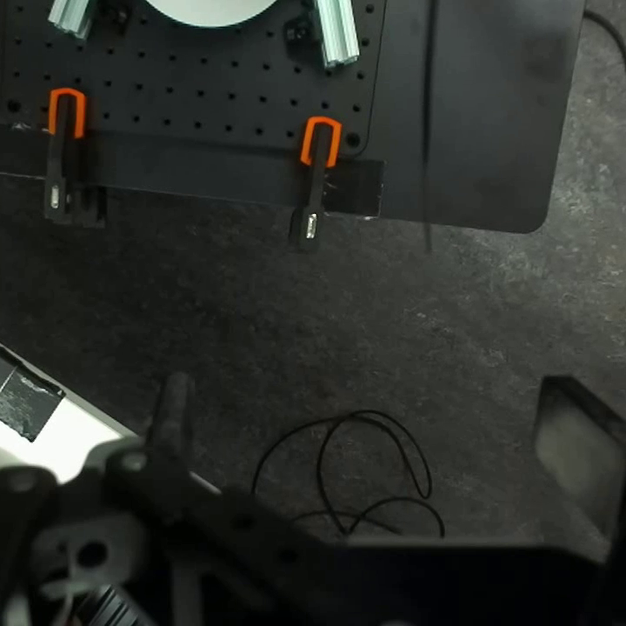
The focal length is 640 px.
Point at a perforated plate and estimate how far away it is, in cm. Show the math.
Location: (184, 83)
Edges: (4, 52), (374, 78)
Apparent span = sqrt((374 - 4)**2 + (78 - 52)**2) = 371 px
Physical span ~ 30.2 cm
Depth = focal length * physical span / apparent span = 640 * 30.2 / 371 = 52.1 cm
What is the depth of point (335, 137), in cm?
50.8
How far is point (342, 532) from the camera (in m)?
1.388
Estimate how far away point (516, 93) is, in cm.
51.5
